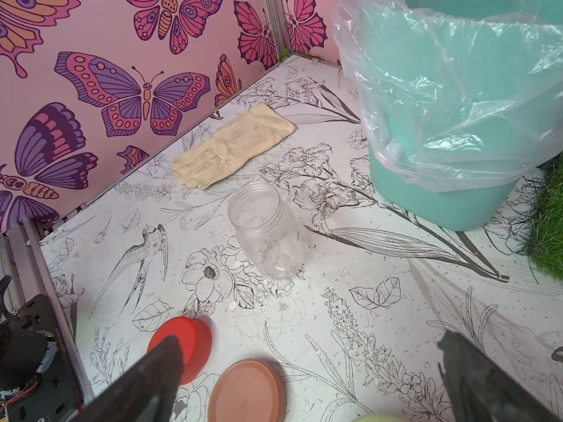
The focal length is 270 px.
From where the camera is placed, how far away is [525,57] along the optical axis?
0.153 m

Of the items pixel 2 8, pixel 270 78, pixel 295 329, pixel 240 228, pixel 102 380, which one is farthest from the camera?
pixel 270 78

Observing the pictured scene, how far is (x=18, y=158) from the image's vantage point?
550 millimetres

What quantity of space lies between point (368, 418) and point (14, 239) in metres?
0.701

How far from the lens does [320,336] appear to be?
0.330 m

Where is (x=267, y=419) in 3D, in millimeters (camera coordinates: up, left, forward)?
(-199, 12, 286)

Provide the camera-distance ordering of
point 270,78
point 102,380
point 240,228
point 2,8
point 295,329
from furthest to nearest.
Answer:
point 270,78 → point 2,8 → point 102,380 → point 295,329 → point 240,228

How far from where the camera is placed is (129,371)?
8.3 cm

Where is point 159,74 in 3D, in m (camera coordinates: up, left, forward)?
(0.291, 0.272, 0.626)

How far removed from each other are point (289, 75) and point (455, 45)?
56.3 centimetres

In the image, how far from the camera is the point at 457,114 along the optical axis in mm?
198

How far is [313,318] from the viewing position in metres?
0.344

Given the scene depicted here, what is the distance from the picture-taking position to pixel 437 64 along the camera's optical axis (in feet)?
0.604

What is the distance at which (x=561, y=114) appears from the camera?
0.548ft

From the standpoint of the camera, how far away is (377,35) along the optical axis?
202 mm

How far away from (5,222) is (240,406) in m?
0.599

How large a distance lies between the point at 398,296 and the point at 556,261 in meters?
0.180

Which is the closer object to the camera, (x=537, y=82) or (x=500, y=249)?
(x=537, y=82)

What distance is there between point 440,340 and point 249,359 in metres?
0.221

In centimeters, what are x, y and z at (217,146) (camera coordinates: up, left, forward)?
(12.7, 13.0, 57.1)

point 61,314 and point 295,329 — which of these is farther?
point 61,314

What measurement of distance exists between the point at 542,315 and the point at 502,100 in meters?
0.249

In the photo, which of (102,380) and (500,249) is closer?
(500,249)
